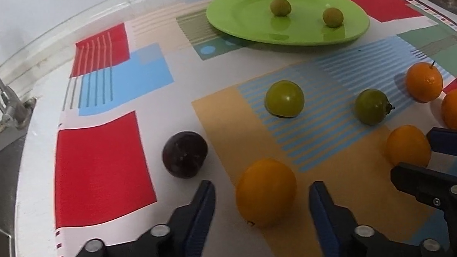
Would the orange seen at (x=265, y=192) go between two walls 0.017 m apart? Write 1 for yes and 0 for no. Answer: 0
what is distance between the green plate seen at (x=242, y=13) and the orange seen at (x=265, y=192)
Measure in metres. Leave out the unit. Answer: 0.264
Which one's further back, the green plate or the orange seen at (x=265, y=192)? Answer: green plate
